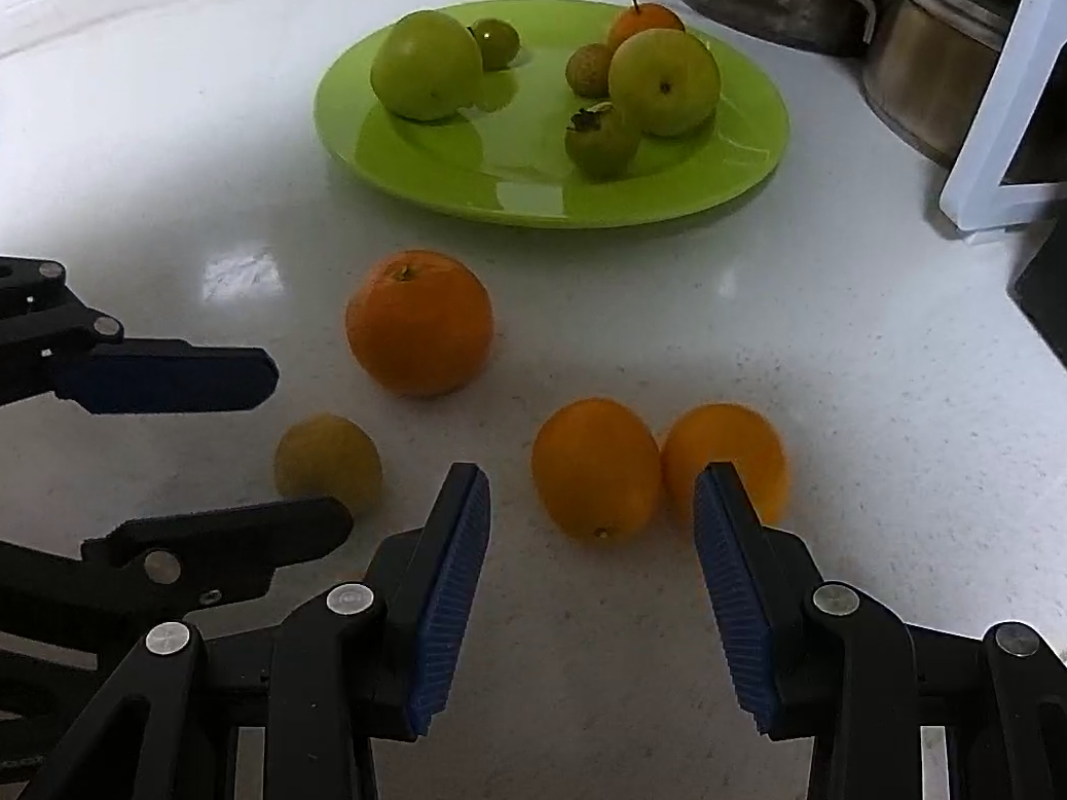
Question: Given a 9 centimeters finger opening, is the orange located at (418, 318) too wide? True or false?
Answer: False.

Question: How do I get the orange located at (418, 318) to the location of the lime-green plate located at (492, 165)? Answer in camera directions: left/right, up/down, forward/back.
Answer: 0 centimeters right, then 6 centimeters up, then 9 centimeters forward.

